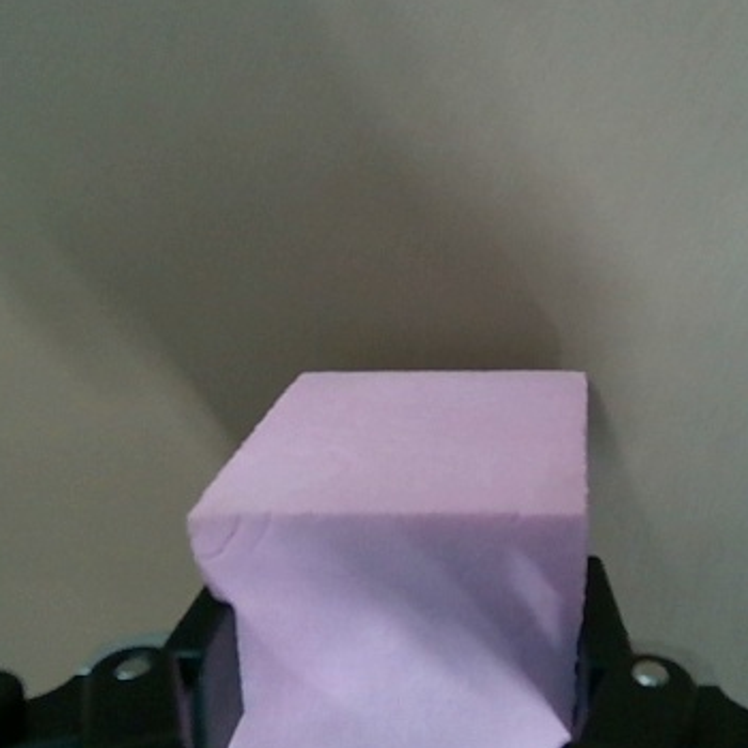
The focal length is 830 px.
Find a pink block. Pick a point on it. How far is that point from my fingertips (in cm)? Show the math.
Where the fingertips would meet: pixel (414, 621), depth ≈ 16.4 cm
Pink block: pixel (390, 535), depth ≈ 12.2 cm
Ahead = object depth - fingertip depth = 12.2 - 16.4 = -4.2 cm
Right of the fingertips ≈ -0.1 cm
Down from the fingertips ≈ -2.9 cm
Total distance = √(ahead² + right² + down²) = √((-4.2)² + (-0.1)² + (-2.9)²) = 5.1 cm
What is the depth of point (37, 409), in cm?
21.4
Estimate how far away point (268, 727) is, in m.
0.134
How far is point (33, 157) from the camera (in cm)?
19.5
